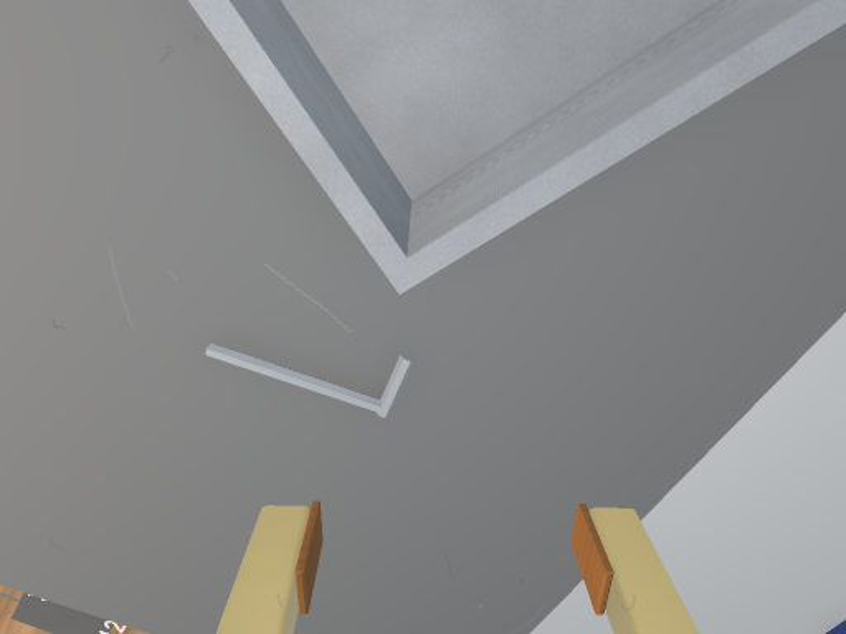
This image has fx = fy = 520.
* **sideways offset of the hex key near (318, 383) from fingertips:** Left 1.9 in
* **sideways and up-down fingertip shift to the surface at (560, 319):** Right 1.9 in, then up 0.6 in
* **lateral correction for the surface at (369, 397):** Left
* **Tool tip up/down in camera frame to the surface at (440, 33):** Up
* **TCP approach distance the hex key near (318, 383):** 3.4 in
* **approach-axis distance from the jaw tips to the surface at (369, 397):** 3.4 in
